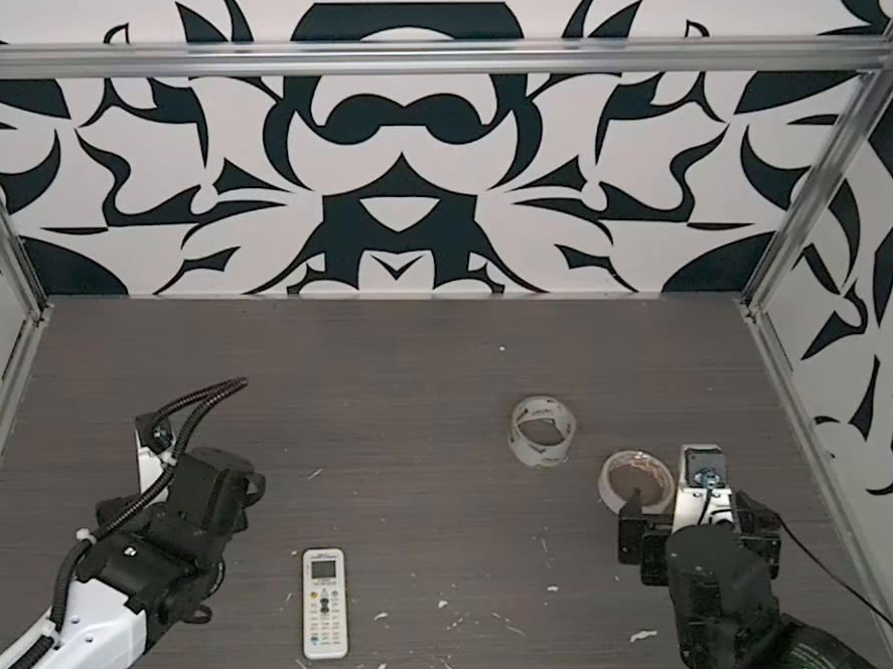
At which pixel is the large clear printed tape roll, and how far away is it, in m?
(531, 454), 1.008 m
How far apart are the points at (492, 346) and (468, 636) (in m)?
0.45
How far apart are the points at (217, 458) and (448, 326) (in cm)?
67.3
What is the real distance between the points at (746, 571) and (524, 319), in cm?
73.7
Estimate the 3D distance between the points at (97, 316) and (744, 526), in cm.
96.0
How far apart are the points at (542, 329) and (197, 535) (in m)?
0.79
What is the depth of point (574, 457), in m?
1.04
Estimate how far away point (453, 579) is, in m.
0.93
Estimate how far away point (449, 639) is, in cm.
89.0
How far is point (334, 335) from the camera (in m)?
1.24
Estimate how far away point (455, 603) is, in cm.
91.5
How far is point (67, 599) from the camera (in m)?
0.54
